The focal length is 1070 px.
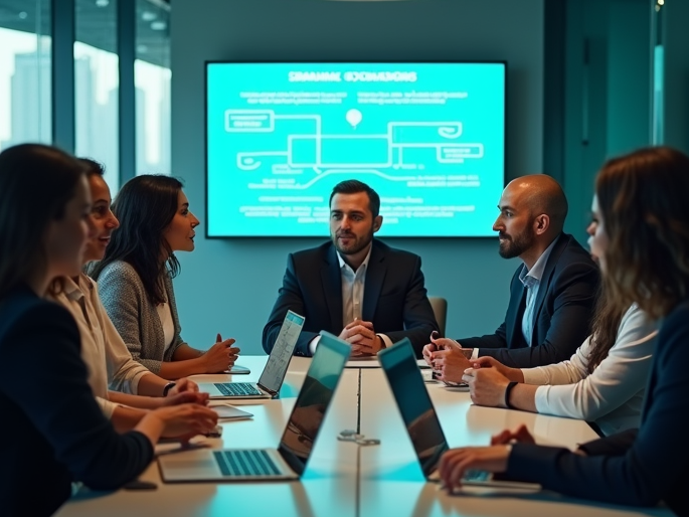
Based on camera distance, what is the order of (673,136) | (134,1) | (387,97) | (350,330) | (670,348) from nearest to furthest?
1. (670,348)
2. (350,330)
3. (673,136)
4. (387,97)
5. (134,1)

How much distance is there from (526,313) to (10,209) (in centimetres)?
252

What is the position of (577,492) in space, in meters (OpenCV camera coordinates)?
(0.46, 0.46, 2.08)

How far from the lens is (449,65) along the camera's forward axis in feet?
24.4

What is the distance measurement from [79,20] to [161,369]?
193 inches

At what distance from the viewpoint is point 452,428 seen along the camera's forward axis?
282 cm

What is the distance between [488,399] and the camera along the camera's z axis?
10.3ft

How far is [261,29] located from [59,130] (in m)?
1.56

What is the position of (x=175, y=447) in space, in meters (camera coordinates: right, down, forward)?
(-0.41, 0.46, 2.61)

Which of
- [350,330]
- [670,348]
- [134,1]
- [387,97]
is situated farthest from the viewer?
[134,1]

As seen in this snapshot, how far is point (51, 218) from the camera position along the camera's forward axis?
7.05 feet

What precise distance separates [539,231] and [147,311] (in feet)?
4.94

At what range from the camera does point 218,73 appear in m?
7.44

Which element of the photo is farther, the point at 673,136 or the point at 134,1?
the point at 134,1

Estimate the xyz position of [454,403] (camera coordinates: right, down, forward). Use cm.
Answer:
(33, 44, 319)

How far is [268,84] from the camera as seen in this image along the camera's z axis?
742 cm

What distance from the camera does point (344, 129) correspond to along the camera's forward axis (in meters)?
7.43

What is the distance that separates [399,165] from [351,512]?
217 inches

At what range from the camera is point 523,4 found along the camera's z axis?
7.52 meters

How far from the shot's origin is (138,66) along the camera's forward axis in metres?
9.26

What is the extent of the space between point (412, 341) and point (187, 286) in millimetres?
3455

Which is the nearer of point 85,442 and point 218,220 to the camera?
point 85,442

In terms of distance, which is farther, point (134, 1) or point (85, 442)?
point (134, 1)
